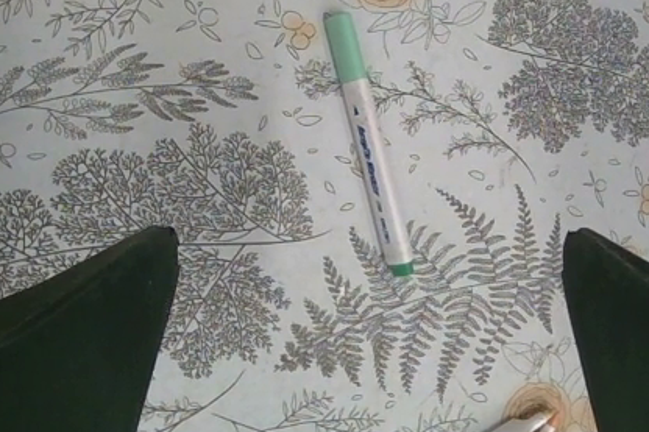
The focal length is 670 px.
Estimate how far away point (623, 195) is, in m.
0.358
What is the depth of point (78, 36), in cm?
27.4
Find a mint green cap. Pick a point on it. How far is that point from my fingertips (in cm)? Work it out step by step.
Where the fingertips would meet: at (368, 241), depth ~ 14.9 cm
Mint green cap: at (342, 41), depth ~ 30.3 cm
Ahead = object depth - fingertip depth = 30.3 - 14.9 = 15.4 cm
Right of the fingertips ~ -1.4 cm
Down from the fingertips ~ -6.9 cm
Distance = sqrt(ahead**2 + right**2 + down**2) = sqrt(15.4**2 + (-1.4)**2 + (-6.9)**2) = 16.9 cm
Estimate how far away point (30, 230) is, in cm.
26.6
